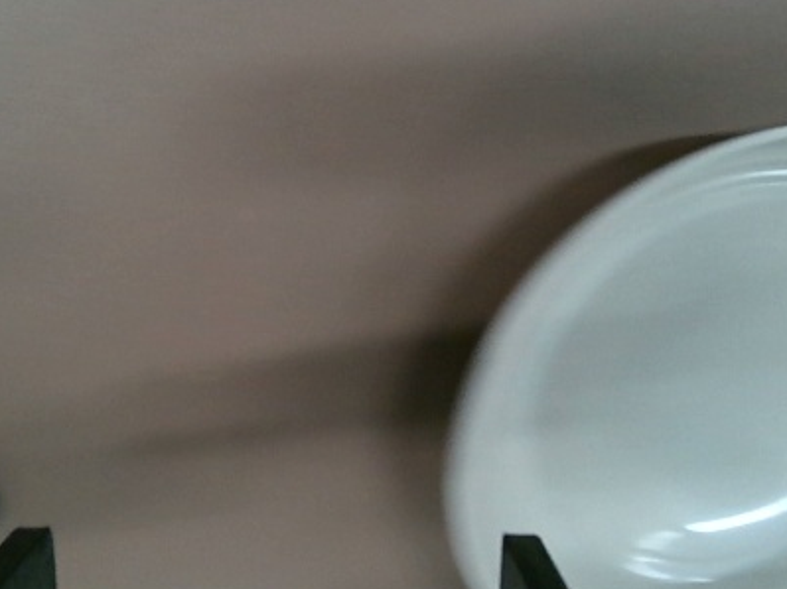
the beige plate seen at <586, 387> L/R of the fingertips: right
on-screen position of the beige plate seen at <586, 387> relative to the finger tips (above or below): above
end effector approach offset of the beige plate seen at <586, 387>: 7.4 cm
